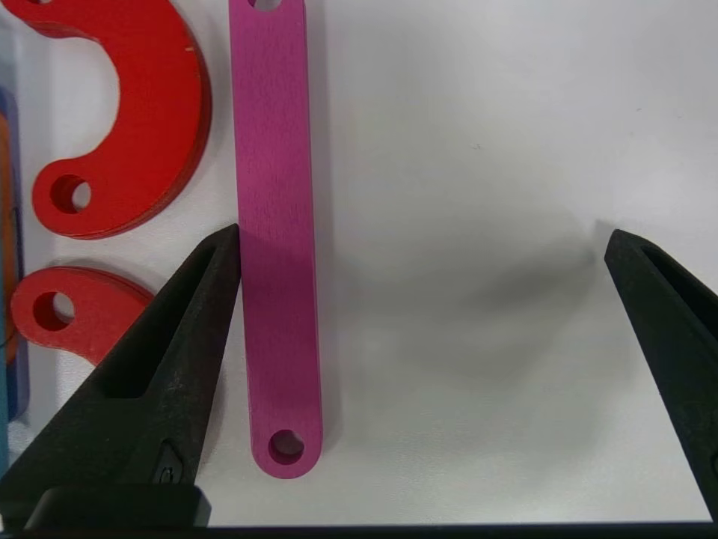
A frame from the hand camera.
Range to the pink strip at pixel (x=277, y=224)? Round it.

around 11 centimeters

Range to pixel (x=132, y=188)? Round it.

around 12 centimeters

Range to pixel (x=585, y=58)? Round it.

around 12 centimeters

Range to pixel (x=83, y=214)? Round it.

around 12 centimeters

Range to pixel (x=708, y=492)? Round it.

around 8 centimeters

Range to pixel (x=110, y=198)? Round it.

around 12 centimeters

